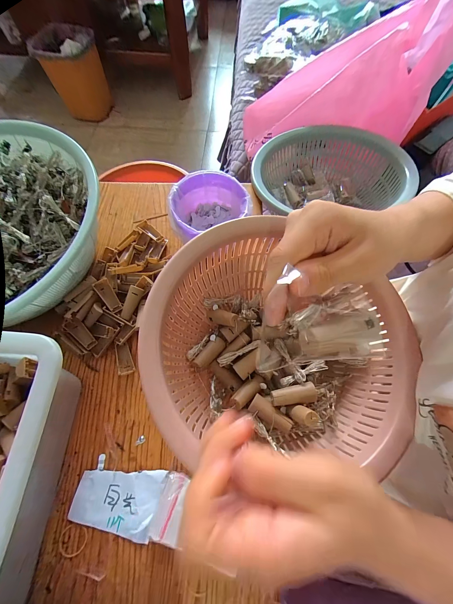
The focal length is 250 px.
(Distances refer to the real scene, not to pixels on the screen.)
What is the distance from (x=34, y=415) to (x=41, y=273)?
0.180m

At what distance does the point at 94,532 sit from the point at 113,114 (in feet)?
5.251

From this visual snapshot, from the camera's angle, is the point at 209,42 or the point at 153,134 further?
the point at 209,42

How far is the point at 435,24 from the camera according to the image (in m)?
0.436

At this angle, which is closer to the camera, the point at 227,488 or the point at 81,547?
the point at 227,488

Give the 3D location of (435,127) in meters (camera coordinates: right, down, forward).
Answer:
(0.490, -0.410, 0.590)

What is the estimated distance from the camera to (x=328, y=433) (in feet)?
0.941

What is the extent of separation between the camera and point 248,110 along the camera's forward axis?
603 millimetres

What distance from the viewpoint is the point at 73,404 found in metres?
0.328

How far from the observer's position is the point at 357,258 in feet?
0.463

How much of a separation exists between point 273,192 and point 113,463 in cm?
53.7

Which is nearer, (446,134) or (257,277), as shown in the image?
(257,277)

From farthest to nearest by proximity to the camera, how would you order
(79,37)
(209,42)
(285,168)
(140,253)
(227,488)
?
(209,42), (79,37), (285,168), (140,253), (227,488)

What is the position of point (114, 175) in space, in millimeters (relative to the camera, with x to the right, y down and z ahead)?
(-326, -367, 727)

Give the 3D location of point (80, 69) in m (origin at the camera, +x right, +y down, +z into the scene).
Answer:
(-0.627, -0.997, 1.079)

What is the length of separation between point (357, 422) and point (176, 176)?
733 mm

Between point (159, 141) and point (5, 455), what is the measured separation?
4.569 feet

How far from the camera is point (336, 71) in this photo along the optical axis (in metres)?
0.477

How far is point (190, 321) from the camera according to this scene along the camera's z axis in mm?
323

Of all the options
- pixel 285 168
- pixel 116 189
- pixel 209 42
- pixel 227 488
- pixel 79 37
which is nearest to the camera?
pixel 227 488

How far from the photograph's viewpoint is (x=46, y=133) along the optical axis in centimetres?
36.0

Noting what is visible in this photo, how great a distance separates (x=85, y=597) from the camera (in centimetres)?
26.5

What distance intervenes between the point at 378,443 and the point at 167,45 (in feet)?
5.609
